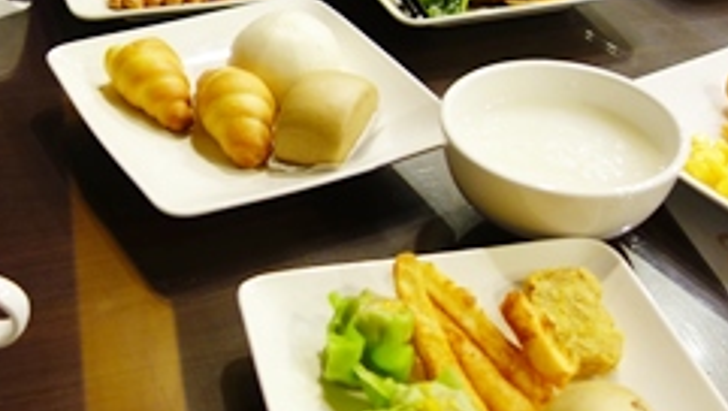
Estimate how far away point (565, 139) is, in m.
0.579
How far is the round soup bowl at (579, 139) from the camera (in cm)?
60.4
